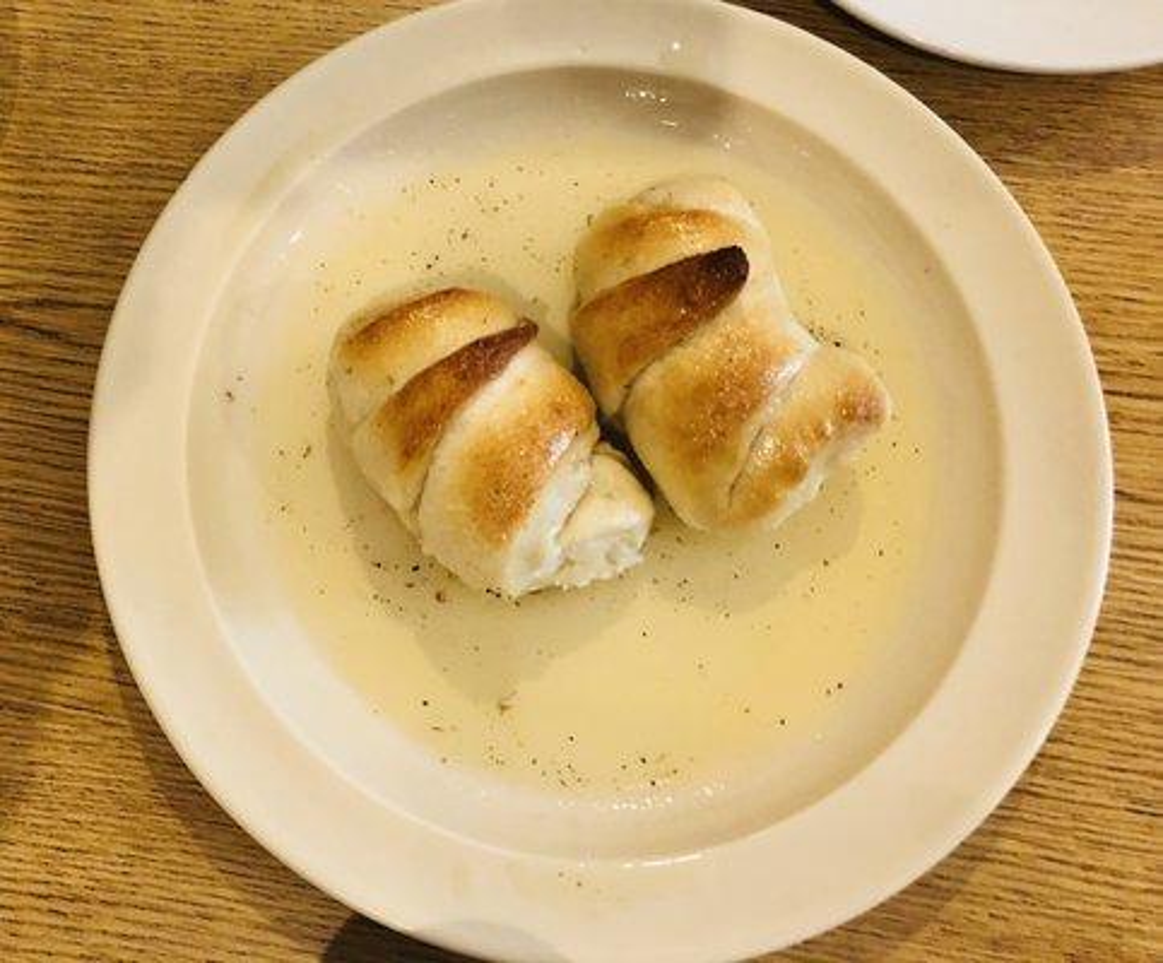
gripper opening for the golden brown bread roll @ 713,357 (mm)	44
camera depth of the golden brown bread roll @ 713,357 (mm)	411
